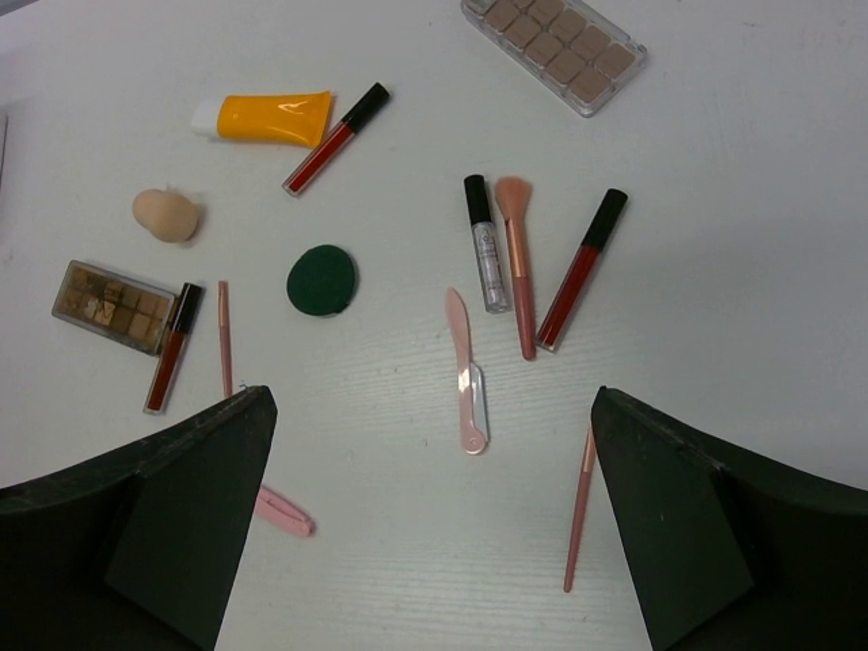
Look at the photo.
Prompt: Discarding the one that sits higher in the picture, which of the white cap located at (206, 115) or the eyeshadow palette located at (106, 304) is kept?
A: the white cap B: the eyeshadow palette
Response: B: the eyeshadow palette

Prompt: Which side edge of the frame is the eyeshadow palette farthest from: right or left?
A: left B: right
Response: B: right

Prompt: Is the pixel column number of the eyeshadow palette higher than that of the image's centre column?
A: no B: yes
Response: A: no

